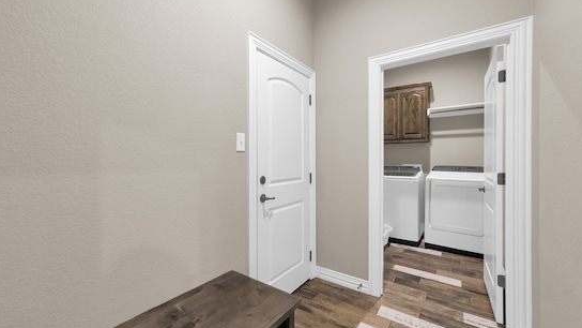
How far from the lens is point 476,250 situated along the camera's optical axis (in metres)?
3.06

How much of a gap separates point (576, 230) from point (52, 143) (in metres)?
2.15

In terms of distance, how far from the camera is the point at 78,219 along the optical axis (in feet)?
2.79

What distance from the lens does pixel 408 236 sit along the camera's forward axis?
3457 mm

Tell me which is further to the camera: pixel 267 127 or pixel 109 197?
pixel 267 127

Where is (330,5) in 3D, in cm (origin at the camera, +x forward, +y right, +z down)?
(240, 37, -158)

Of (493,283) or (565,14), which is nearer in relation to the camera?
(565,14)

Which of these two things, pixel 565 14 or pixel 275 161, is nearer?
pixel 565 14

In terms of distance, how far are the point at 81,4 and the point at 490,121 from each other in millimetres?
2828

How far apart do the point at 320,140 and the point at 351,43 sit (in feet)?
3.12

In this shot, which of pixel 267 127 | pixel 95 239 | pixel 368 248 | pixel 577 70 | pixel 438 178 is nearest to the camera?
pixel 95 239

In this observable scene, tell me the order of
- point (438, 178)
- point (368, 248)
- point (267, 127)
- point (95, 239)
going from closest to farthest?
point (95, 239) < point (267, 127) < point (368, 248) < point (438, 178)

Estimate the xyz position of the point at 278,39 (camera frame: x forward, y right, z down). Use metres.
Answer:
(1.97, -0.11, -1.04)

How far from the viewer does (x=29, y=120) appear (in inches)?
28.9

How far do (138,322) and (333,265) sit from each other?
1.82 m

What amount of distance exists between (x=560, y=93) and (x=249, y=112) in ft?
5.43

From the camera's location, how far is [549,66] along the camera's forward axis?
140 cm

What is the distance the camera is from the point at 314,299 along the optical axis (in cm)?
211

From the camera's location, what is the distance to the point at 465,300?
2.17 meters

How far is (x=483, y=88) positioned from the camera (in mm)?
3494

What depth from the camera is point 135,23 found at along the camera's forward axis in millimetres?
1022

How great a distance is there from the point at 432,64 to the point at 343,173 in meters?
2.69

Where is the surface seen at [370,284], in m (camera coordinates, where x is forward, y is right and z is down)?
(2.20, 0.70, 1.07)
